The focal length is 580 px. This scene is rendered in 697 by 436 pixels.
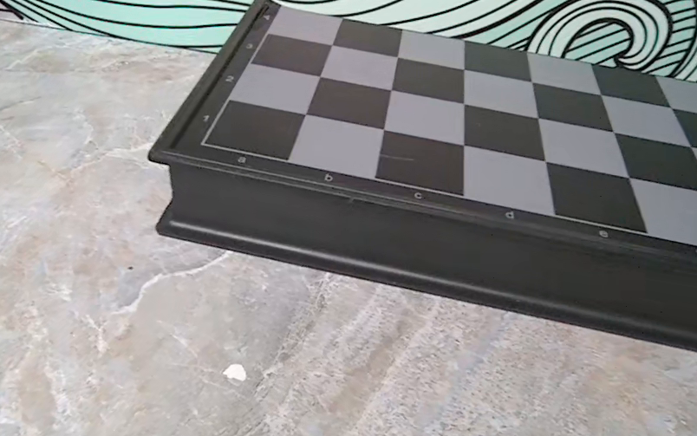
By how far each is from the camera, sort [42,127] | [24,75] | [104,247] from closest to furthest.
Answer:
[104,247] → [42,127] → [24,75]

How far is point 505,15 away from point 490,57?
78 millimetres

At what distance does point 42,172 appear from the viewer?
281 millimetres

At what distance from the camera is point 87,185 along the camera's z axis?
279 millimetres

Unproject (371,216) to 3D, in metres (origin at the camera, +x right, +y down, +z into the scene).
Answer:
(0.009, 0.000, 0.260)

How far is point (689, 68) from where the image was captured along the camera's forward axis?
1.469 feet

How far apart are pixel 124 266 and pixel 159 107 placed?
128 mm

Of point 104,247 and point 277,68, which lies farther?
point 277,68

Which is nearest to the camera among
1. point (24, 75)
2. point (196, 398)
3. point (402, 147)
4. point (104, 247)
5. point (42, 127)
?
point (196, 398)

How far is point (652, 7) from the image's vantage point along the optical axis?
1.395ft

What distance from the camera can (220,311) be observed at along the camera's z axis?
0.770 ft

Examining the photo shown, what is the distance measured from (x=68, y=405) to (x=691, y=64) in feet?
1.481

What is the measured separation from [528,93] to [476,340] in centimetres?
15.3

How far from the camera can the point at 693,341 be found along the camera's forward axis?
26.8 centimetres

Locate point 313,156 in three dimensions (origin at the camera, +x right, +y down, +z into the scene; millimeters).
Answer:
(-17, -25, 263)

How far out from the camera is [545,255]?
10.30 inches

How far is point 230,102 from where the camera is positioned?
0.283 metres

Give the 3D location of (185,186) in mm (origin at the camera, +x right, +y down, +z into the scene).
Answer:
(-74, -13, 259)

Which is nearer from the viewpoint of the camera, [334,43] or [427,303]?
[427,303]

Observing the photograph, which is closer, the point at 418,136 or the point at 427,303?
the point at 427,303

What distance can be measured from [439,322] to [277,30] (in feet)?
0.631

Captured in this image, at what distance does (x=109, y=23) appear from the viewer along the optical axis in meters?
0.428

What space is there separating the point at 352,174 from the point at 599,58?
273 millimetres
